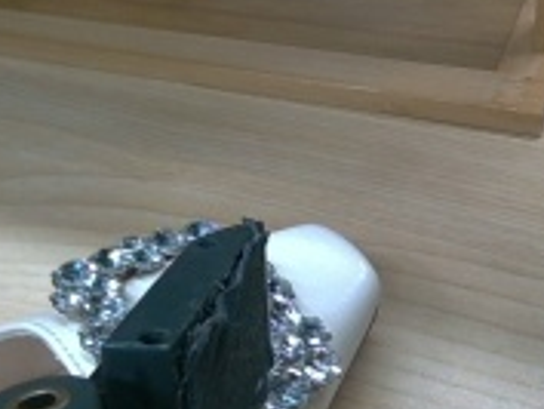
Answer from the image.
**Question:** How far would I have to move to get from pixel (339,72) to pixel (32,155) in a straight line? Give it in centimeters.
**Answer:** I get 11.3 cm.

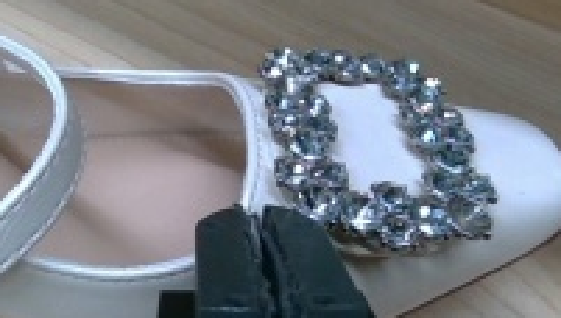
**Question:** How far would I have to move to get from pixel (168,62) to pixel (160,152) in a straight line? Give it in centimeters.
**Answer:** I get 6.4 cm.

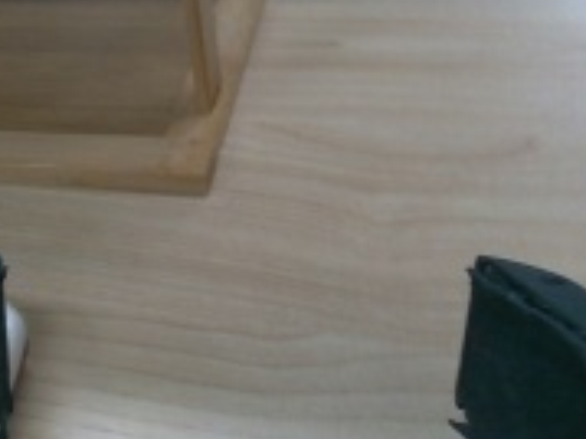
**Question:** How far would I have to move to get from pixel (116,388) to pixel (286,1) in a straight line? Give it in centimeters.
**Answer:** I get 21.3 cm.

